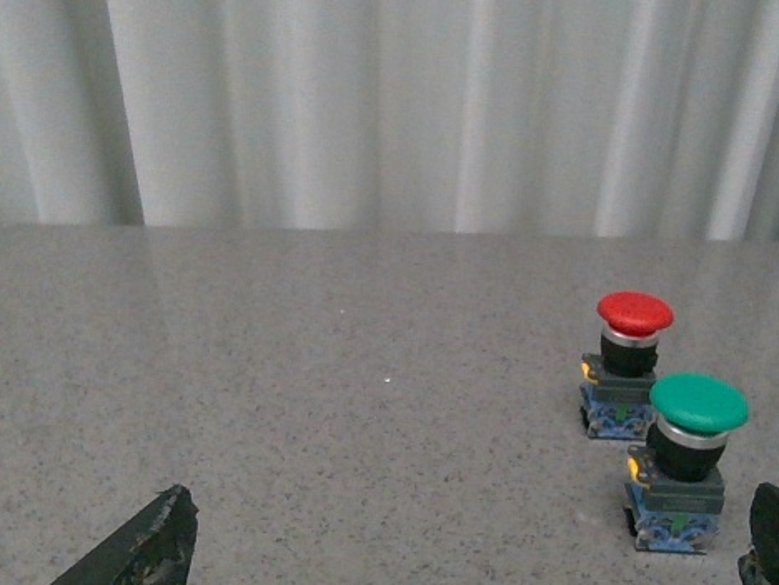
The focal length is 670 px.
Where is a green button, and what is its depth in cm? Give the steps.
Position in the image: (699, 404)
Endpoints: (653, 388), (746, 419)
Size in pixels = √((746 - 653)² + (419 - 388)²) = 98 px
True size ≈ 3.7 cm
Depth = focal length · true size / size in pixels = 670 · 3.7 / 98 = 25.3 cm
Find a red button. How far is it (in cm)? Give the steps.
Position in the image: (638, 314)
Endpoints: (600, 315), (673, 315)
Size in pixels = 673 - 600 = 73 px
True size ≈ 3.6 cm
Depth = focal length · true size / size in pixels = 670 · 3.6 / 73 = 33.0 cm
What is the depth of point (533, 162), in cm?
64.7
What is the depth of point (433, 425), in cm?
37.2
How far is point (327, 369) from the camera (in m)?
0.425
